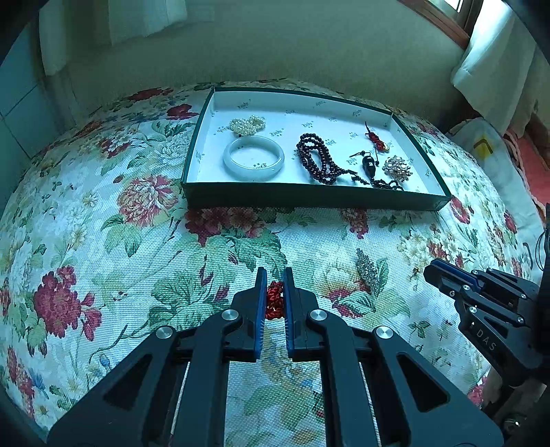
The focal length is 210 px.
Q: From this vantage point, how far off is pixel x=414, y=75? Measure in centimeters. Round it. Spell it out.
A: Forty-five centimetres.
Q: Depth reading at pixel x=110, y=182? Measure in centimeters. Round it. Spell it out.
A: Twenty centimetres.
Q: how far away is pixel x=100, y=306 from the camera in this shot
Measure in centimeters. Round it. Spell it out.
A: Thirteen centimetres.
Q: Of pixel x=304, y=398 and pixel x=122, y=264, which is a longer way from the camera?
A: Pixel x=122, y=264.
